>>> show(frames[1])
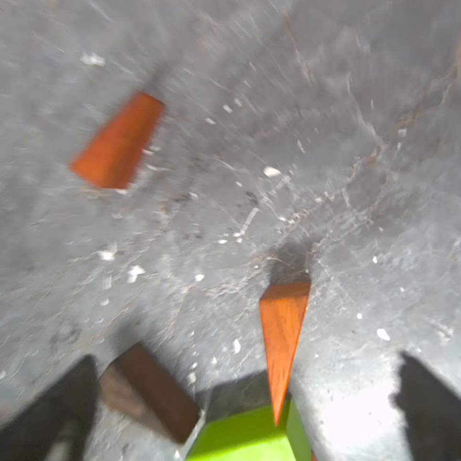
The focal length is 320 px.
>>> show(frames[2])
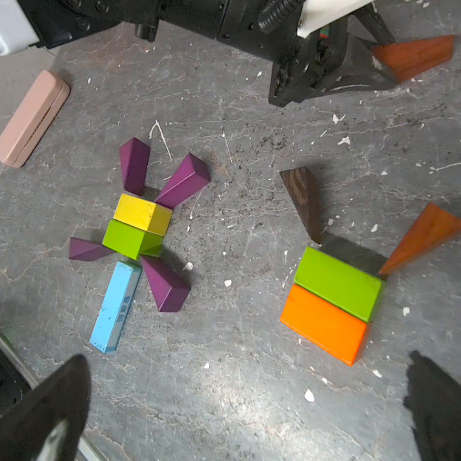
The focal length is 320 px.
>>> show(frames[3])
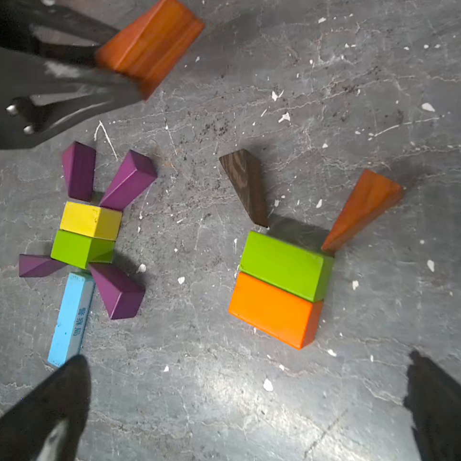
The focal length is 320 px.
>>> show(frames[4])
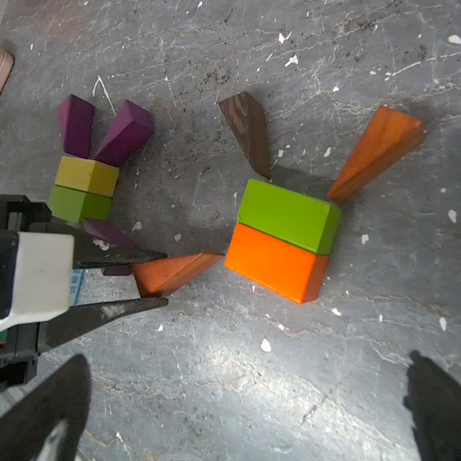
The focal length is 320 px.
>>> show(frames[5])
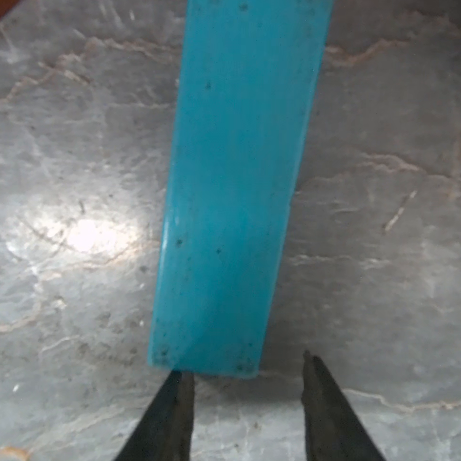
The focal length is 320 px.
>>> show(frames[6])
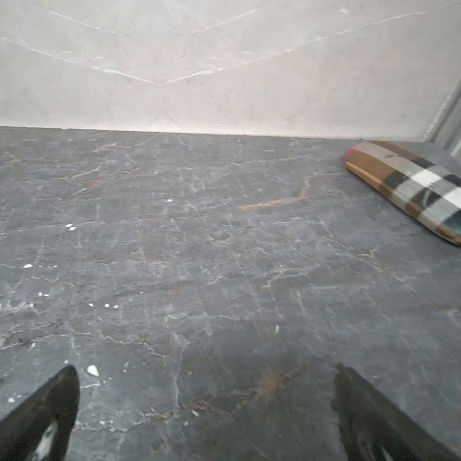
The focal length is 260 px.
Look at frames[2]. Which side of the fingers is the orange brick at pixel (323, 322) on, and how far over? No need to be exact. I'd say 5 cm right.
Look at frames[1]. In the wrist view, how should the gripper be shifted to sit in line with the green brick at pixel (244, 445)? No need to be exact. Move the gripper 1 cm left and 10 cm down.
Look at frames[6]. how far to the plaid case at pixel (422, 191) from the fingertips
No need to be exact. About 28 cm straight-line.
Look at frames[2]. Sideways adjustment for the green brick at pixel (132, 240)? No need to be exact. 13 cm left, more or less.
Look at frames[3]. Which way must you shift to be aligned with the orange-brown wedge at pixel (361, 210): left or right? The orange-brown wedge at pixel (361, 210)? right.
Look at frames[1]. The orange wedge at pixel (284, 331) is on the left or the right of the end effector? Right.
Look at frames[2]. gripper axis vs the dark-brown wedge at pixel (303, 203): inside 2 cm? No.
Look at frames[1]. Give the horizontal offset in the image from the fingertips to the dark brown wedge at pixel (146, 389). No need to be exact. 6 cm left, more or less.
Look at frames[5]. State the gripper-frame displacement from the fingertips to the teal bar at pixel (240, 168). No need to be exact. To get to the teal bar at pixel (240, 168): 0 cm left, 6 cm up and 0 cm forward.
